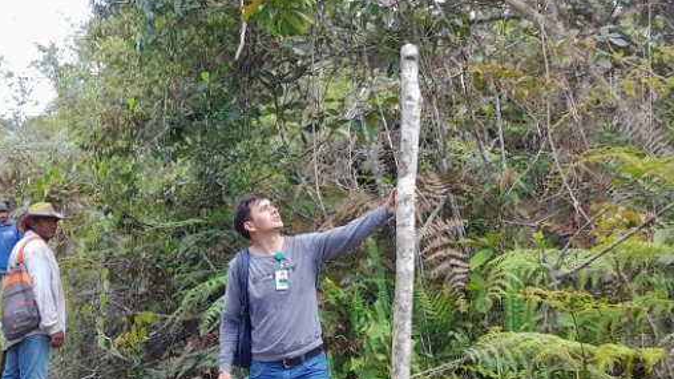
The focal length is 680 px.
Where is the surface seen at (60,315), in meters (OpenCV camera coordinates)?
(-2.13, 0.97, 5.10)

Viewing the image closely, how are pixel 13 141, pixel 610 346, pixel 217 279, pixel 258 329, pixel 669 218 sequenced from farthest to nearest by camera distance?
pixel 13 141 → pixel 217 279 → pixel 669 218 → pixel 258 329 → pixel 610 346

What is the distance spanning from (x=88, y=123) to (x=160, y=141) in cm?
132

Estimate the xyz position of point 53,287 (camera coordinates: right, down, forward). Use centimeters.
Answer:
(-218, 76, 508)

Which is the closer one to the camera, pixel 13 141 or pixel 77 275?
pixel 77 275

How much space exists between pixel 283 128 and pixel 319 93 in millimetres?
551

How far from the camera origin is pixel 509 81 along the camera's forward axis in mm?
5185

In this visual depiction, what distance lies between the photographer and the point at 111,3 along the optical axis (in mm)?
6579

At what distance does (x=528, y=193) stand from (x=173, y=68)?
3.36m

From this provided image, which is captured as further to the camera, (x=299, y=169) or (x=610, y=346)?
(x=299, y=169)

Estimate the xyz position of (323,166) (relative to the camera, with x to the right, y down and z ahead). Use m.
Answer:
(-0.13, -0.21, 6.32)

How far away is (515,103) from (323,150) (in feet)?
5.78

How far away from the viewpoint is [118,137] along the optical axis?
22.3 feet

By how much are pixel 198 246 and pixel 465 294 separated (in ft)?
9.33

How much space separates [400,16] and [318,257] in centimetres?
232

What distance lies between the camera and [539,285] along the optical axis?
4.28m

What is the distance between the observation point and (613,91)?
5.47 meters

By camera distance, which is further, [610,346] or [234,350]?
[234,350]

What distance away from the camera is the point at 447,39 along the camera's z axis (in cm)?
556

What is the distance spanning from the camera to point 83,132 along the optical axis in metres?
7.29

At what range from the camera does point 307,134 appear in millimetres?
7000

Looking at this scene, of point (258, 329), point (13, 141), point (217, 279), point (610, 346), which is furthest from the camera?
point (13, 141)

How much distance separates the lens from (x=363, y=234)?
3833 mm
